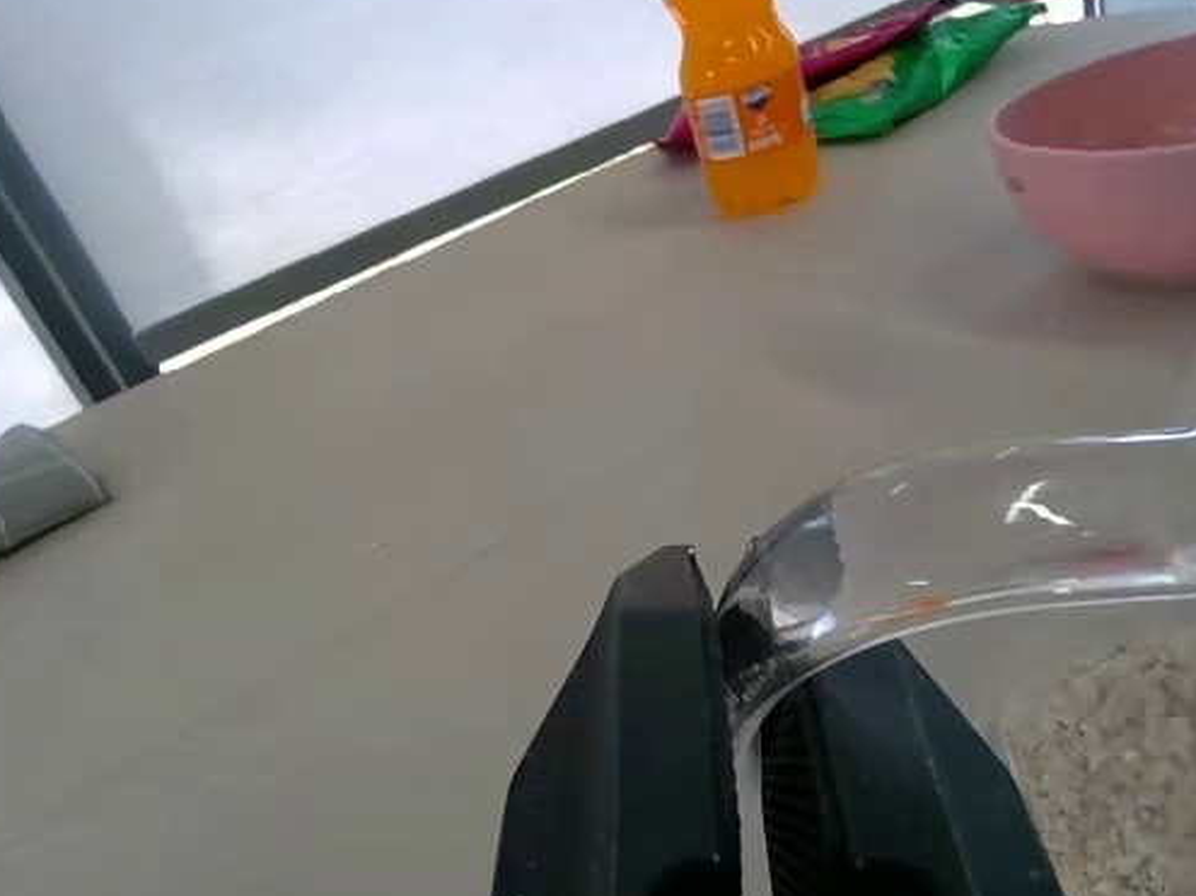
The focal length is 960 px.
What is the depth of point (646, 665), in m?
0.072
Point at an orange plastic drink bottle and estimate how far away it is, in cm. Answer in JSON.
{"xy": [745, 92], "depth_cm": 46.2}
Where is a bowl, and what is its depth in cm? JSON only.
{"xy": [1180, 201], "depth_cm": 25.9}
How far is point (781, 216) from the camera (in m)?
0.486
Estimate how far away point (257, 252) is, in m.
0.734
